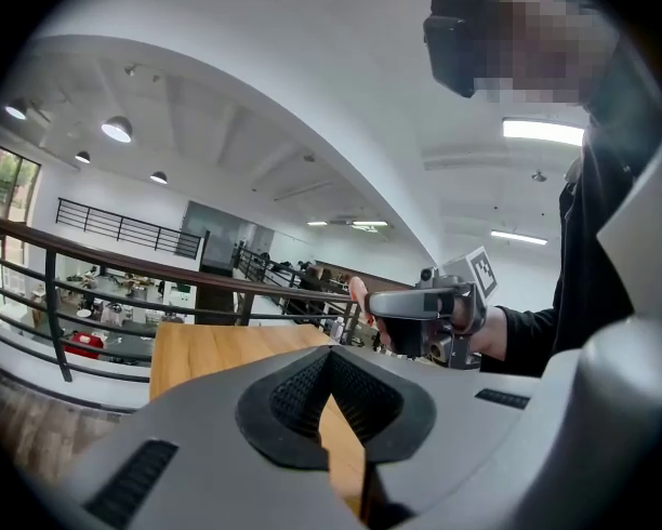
If I'm looking through this camera, how far away is the surface at x=228, y=352? Use centimetres.
55 cm
How far off is the surface at x=325, y=310 from whoever took this picture? Use centimetres.
213 cm
Please tell me the depth of the surface at x=282, y=243 as seen from the camera. Use centimetres.
584 cm
Is the surface at x=225, y=200 at a shallower depth than the surface at x=348, y=162?
No
In this picture, how far from the camera is the surface at x=444, y=238? Use centimetres.
354 cm
